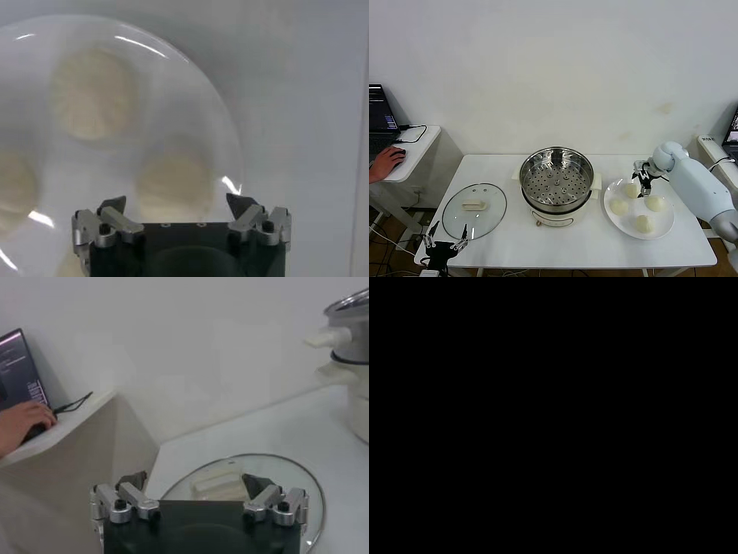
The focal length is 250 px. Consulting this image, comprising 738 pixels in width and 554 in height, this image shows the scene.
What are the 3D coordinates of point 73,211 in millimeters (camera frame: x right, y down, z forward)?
(-111, 73, 239)

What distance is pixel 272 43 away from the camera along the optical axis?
0.992 ft

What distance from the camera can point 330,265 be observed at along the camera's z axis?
0.335m

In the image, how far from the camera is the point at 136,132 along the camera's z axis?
0.252 m

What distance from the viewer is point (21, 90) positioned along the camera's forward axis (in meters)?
0.215

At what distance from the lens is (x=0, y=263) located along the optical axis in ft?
0.719

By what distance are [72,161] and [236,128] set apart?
0.182m

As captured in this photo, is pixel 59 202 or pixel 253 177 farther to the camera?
pixel 253 177

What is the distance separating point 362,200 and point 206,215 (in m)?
0.222

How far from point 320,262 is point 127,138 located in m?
0.297

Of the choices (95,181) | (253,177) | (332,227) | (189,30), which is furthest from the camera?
(332,227)

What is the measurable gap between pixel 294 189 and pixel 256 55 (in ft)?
0.554

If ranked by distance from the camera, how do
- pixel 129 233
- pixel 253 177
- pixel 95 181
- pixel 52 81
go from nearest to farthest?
pixel 129 233, pixel 52 81, pixel 95 181, pixel 253 177

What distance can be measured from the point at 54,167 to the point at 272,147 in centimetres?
24.3

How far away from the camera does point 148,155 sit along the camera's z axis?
0.843ft

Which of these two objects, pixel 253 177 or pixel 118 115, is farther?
pixel 253 177

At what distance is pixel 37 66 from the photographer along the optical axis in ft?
0.705

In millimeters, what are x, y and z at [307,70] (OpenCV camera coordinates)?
(150, -83, 316)

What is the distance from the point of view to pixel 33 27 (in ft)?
0.674

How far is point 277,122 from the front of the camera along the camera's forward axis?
0.306 metres

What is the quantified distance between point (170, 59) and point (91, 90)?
0.082 metres

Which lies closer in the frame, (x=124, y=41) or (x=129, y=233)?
(x=129, y=233)

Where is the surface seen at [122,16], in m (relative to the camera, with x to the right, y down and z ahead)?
(-0.064, -0.125, 0.253)
